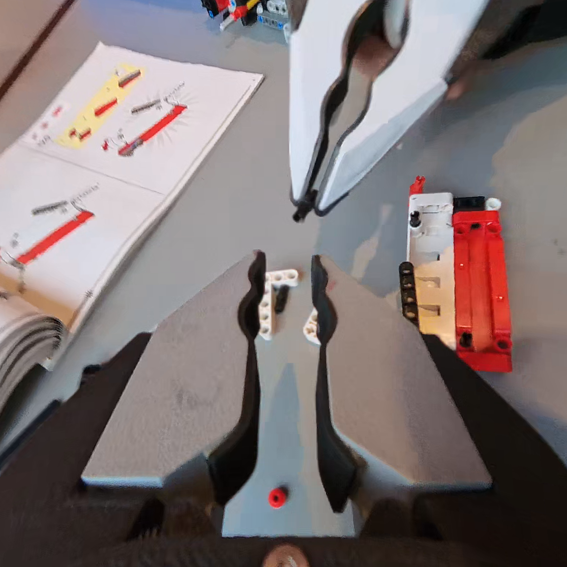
The point at <74, 367> and the point at <519, 255> differ in depth, and the closer of them is the point at <519, 255>.
The range from the camera to the point at <455, 387> is eight centimetres.
The z-distance from the camera to the point at <489, 327> is nineteen centimetres.
The distance of the point at <519, 255> from the point at <521, 435> is about seventeen centimetres.
The segment joining the point at <489, 327> and the point at <267, 238> has a length of fourteen centimetres.
The range from the camera to the point at <267, 238> is twenty-six centimetres.
The point at <538, 184> has a depth from the camera of twenty-three centimetres.
